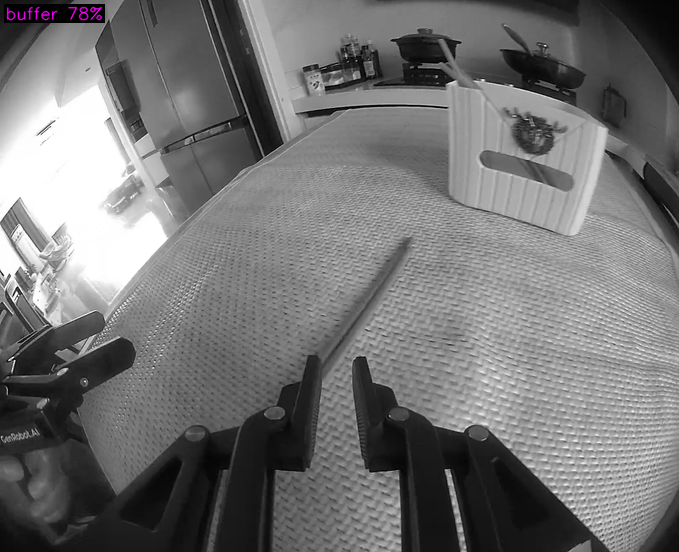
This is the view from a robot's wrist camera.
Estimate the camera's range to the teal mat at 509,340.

That's 14.1 cm.

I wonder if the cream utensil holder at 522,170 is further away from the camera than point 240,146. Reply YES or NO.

NO

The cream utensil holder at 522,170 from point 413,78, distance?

Looks like 75.6 cm.

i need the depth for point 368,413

That's 7.9 cm.

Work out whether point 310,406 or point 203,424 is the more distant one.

point 203,424

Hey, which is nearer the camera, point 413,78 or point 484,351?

Point 484,351.

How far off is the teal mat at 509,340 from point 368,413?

The distance is about 12.1 cm.

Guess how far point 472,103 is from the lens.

15.2 cm.

